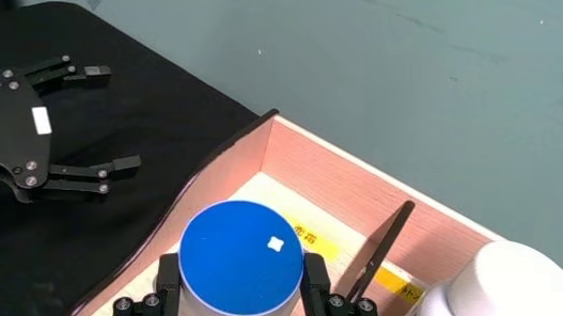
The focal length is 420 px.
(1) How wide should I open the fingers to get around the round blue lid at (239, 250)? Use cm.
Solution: Just about 4.5 centimetres.
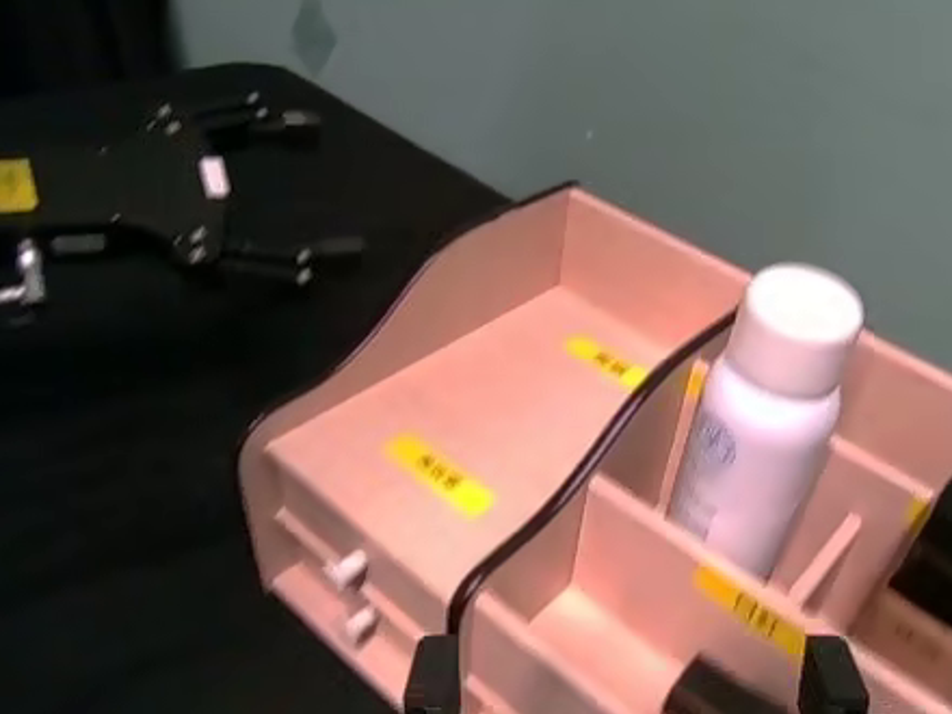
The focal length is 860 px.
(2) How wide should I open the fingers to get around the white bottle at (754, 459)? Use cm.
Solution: Just about 4.0 centimetres.
